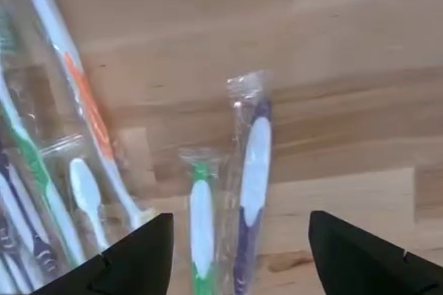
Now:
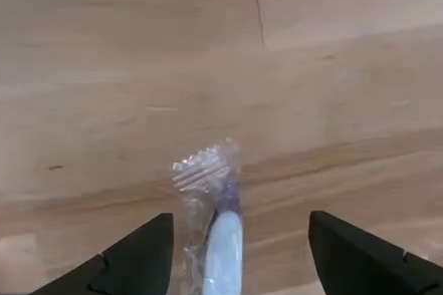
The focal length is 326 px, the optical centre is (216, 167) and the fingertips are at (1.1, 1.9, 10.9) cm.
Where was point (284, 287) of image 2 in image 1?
[303, 179]
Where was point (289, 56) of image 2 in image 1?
[308, 15]
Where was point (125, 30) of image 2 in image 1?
out of view
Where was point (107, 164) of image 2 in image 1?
[190, 84]
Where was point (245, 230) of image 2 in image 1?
[274, 132]
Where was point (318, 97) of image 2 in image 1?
[329, 44]
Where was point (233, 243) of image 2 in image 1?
[265, 138]
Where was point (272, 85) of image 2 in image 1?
[296, 35]
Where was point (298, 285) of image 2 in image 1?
[313, 179]
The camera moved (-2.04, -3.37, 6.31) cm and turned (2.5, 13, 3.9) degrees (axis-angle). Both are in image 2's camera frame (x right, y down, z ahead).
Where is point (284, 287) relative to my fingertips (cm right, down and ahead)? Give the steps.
In image 1: (303, 179)
Lens distortion: small
Corrected for the turn = (303, 179) rotated by (-2.5, -13, -3.9) degrees = (228, 189)
Disparity in y = 189 - 287 = -98 px
Pixels from centre = 189 - 167 = 22 px
Depth = (focal length * move down - pixels from centre * move ahead) / disparity = (326 * (-3.37) - 22 * 6.31) / (-98) = (-1098.62 - 138.82) / (-98) = -1237.44 / (-98) = 12.6 cm
Right of the camera = (x - centre x) * depth / focal length = (284 - 216) * 12.6 / 326 = 2.6 cm
Down from the camera = (y - centre y) * depth / focal length = (287 - 167) * 12.6 / 326 = 4.6 cm
Offset = (right, down, depth) - fingertips = (2.6, 4.6, 12.6) - (1.1, 1.9, 10.9) = (1.5, 2.7, 1.7) cm
Between the fingers? no
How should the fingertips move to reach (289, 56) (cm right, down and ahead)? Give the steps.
In image 1: (308, 15)
Lens distortion: small
Corrected for the turn = (308, 15) rotated by (-2.5, -13, -3.9) degrees = (221, 34)
Disparity in x = 221 - 289 = -68 px
Pixels from centre = 221 - 216 = 5 px
Depth = (focal length * move right - pixels from centre * move ahead) / disparity = (326 * (-2.04) - 5 * 6.31) / (-68) = (-665.04 - 31.55) / (-68) = -696.59 / (-68) = 10.2 cm
Right of the camera = (x - centre x) * depth / focal length = (289 - 216) * 10.2 / 326 = 2.3 cm
Down from the camera = (y - centre y) * depth / focal length = (56 - 167) * 10.2 / 326 = -3.5 cm
Offset = (right, down, depth) - fingertips = (2.3, -3.5, 10.2) - (1.1, 1.9, 10.9) = (1.2, -5.4, -0.7) cm
Between the fingers? no
